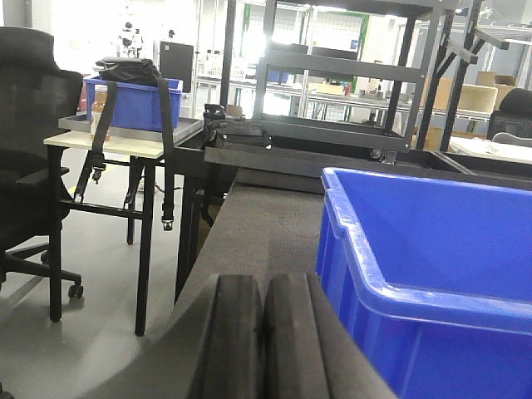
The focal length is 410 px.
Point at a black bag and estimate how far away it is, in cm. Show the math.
Position in the image: (135, 71)
Endpoints: (103, 67), (159, 73)
Size in pixels = sqrt((159 - 103)**2 + (73 - 67)**2) = 56 px
True size ~ 20.9 cm
Distance = focal length * true size / size in pixels = 410 * 20.9 / 56 = 153.0 cm
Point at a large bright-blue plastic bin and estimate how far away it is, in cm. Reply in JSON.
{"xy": [426, 258], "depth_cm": 59.3}
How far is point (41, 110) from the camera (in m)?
1.695
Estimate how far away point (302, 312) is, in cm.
9.0
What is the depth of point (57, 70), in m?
1.735
